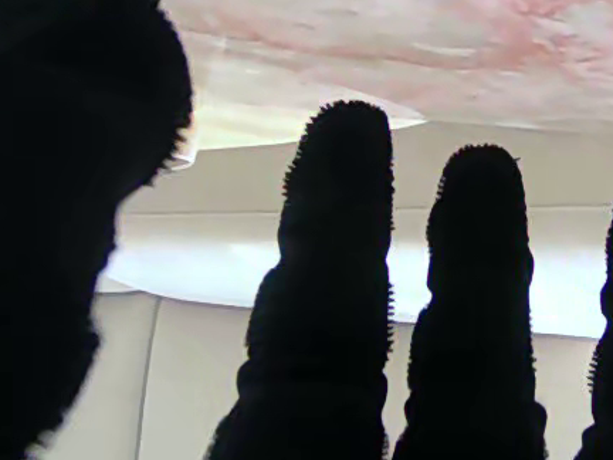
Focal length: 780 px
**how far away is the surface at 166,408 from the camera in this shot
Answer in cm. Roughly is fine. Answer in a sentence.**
Along the camera's viewing axis, the surface at 166,408 is 65 cm out.

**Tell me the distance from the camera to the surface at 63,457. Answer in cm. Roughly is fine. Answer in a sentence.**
Relative to the camera, the surface at 63,457 sits at a depth of 70 cm.

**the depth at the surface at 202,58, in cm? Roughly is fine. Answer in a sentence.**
The scene depth at the surface at 202,58 is 52 cm.

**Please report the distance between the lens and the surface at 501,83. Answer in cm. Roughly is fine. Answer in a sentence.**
Seen from the camera, the surface at 501,83 lies at a depth of 41 cm.

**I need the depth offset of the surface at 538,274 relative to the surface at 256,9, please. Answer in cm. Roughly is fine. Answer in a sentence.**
Relative to the camera, the surface at 538,274 is deeper than the surface at 256,9 by 10 cm.

